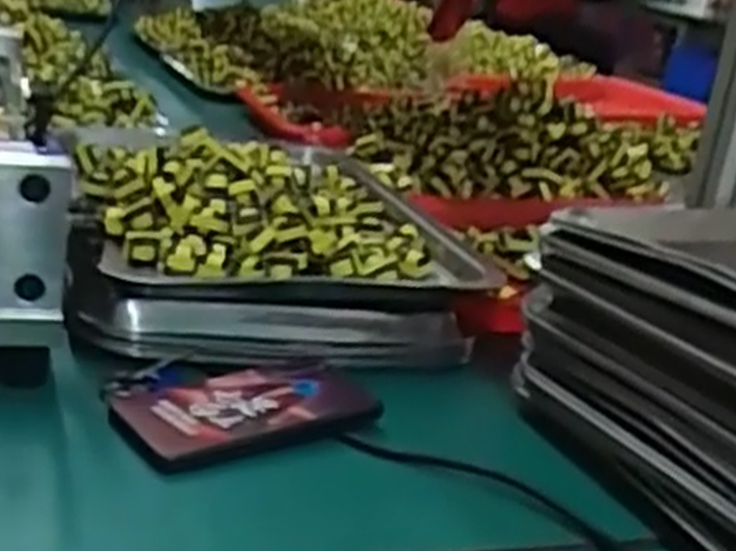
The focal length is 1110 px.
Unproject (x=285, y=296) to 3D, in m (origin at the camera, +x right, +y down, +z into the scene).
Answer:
(-0.057, 0.015, 0.753)

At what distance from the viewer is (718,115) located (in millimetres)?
772

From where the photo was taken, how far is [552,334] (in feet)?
2.33

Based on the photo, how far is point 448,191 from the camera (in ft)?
3.79

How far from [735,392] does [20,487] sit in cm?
38.9

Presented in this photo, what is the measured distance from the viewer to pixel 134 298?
0.71 meters

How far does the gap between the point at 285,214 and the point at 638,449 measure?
320 millimetres

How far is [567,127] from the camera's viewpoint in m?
1.23

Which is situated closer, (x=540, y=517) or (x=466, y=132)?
(x=540, y=517)

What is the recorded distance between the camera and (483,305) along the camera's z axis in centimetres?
81.9

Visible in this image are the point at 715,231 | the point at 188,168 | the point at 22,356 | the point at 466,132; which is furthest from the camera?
the point at 466,132

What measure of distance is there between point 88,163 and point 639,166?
1.933 feet

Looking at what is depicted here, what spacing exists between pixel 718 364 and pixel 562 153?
0.67 meters

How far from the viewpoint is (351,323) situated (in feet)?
2.54

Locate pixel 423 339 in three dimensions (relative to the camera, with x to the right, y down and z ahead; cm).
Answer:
(3.8, 4.6, 79.6)

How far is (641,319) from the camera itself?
616 mm

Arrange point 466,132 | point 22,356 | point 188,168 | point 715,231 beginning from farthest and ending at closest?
point 466,132
point 188,168
point 715,231
point 22,356

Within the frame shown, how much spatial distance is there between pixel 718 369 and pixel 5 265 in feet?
1.28

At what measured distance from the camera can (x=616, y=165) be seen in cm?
122.3

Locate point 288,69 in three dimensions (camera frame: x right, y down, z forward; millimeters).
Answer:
(-125, -316, 1713)

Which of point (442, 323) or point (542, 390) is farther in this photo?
point (442, 323)

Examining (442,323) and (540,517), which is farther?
(442,323)

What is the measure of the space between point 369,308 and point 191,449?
21.1cm
